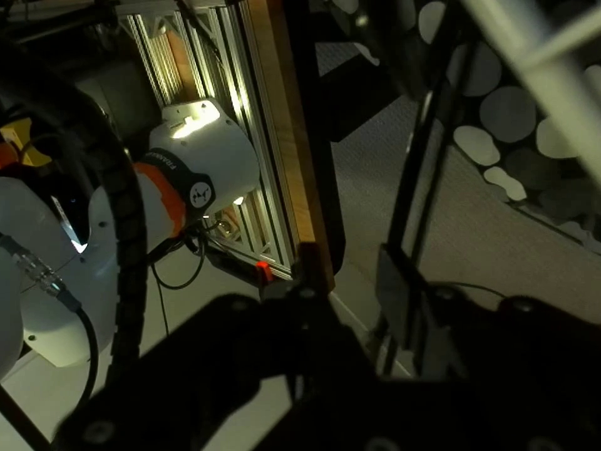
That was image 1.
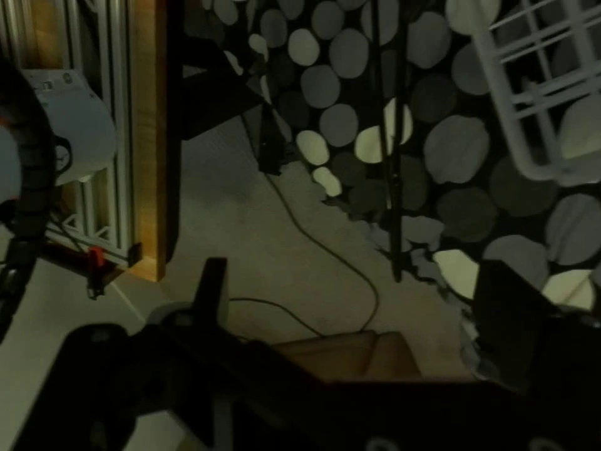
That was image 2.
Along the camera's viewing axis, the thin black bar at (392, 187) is 61.6 cm out.
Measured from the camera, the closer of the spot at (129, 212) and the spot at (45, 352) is the spot at (129, 212).
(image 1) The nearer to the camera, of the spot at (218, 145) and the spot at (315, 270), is the spot at (315, 270).
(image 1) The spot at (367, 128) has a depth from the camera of 152.2 cm.
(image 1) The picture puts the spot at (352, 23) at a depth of 54.7 cm.
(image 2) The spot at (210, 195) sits 166.2 cm from the camera.
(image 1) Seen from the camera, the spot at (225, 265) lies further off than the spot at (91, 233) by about 39.8 cm.
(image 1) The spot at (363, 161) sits 162.2 cm from the camera.
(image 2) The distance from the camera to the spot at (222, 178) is 161.0 cm.
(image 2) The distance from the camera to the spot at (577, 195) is 52.9 cm.
